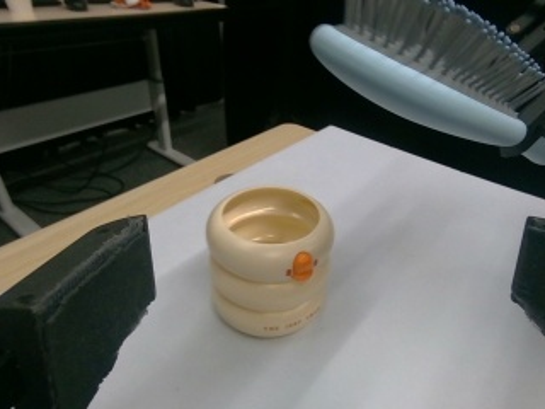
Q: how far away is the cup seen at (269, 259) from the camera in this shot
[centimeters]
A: approximately 26.0 cm
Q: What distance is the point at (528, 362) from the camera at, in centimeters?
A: approximately 29.5 cm
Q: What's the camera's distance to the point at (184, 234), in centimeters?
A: approximately 42.5 cm
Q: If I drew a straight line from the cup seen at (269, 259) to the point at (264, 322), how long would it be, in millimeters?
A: approximately 65 mm
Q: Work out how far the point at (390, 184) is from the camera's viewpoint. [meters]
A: approximately 0.529 m
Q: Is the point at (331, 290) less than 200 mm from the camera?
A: no
